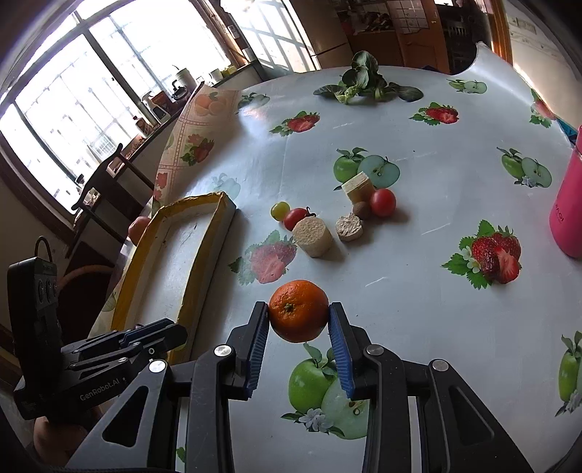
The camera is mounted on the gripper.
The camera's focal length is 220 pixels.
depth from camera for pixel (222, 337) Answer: 235 millimeters.
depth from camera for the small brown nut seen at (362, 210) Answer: 235 millimeters.
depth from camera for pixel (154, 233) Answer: 380 millimeters.
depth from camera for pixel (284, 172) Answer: 337 millimeters.
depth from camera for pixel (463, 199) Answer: 201 millimeters.
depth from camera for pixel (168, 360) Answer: 203 millimeters.
